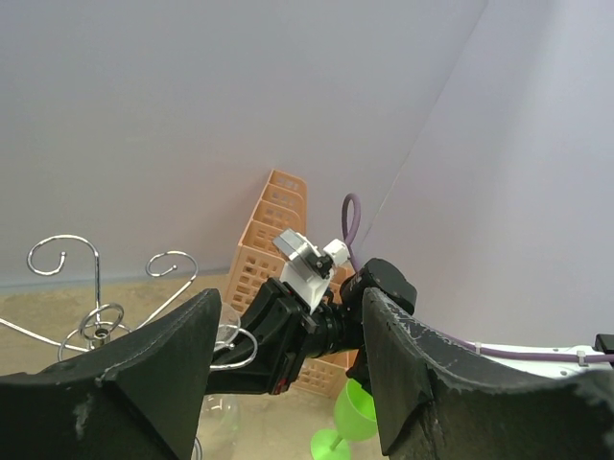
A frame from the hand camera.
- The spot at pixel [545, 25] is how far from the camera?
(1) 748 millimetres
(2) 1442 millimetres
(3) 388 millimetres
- (1) 748 millimetres
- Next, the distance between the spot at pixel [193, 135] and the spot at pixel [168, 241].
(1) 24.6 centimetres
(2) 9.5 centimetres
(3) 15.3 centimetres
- (1) 24.6 centimetres
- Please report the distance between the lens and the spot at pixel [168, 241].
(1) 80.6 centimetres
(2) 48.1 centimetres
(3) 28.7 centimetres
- (1) 80.6 centimetres
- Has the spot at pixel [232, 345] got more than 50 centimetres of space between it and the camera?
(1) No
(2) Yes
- (1) No
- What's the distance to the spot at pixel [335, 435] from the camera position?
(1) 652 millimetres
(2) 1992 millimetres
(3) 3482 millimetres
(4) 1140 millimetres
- (1) 652 millimetres
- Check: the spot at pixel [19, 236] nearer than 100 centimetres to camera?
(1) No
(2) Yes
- (2) Yes
